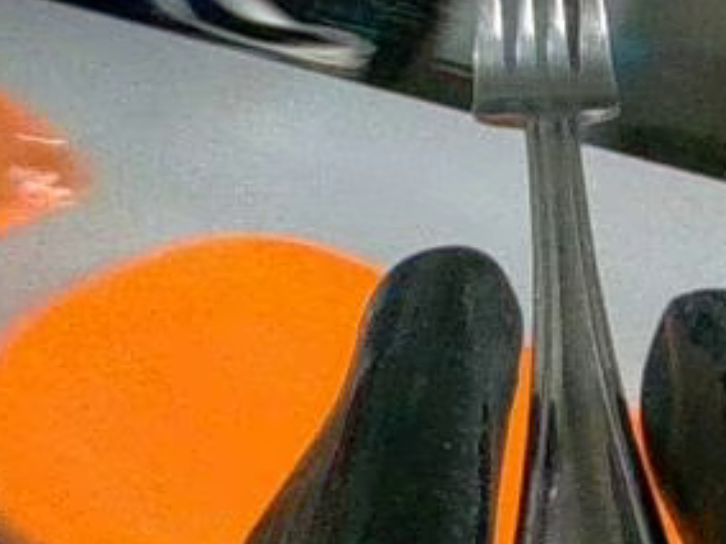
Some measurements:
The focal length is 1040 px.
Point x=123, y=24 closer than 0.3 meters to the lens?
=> No
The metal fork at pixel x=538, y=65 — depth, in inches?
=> 5.8 inches
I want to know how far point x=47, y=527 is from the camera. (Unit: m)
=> 0.242 meters
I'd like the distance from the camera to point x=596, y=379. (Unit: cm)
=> 9.7 centimeters
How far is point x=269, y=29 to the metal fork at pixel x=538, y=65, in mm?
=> 791 millimeters
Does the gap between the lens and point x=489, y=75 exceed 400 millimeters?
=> No
